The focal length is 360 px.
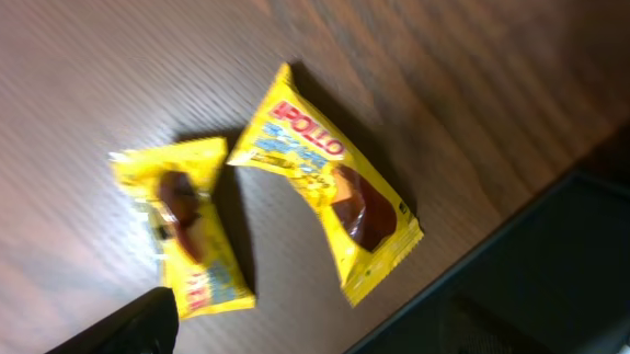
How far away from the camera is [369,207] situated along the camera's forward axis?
0.547 feet

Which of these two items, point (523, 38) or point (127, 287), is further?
point (127, 287)

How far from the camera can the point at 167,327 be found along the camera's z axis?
8.8 centimetres

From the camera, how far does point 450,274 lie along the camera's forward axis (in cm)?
19.7

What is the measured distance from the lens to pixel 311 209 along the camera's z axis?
0.197 m

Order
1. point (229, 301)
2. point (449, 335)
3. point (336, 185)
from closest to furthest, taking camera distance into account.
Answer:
1. point (449, 335)
2. point (336, 185)
3. point (229, 301)

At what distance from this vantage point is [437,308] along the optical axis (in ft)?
0.662

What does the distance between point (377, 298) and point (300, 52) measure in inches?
5.60

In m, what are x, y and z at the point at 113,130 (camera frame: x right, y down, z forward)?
(-0.113, -0.026, 0.196)

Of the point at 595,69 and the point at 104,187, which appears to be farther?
the point at 104,187

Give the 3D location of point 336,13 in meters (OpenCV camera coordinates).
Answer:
(0.010, -0.079, 0.172)

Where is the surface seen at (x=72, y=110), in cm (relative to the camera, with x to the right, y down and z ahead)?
(-13.7, -3.8, 19.6)

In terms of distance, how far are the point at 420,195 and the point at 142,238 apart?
163 mm

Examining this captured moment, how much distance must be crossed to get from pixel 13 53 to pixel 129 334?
0.203 metres

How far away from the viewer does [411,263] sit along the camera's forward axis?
0.199 m

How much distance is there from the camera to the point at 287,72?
6.73 inches

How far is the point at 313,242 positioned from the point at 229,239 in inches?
1.94

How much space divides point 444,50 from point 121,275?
0.226 meters

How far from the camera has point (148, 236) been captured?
21.0 centimetres

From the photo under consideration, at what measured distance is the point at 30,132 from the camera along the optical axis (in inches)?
7.93

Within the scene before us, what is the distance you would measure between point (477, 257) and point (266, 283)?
0.391ft

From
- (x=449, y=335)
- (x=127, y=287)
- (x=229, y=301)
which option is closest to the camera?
(x=449, y=335)

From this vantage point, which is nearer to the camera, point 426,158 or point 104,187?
point 426,158
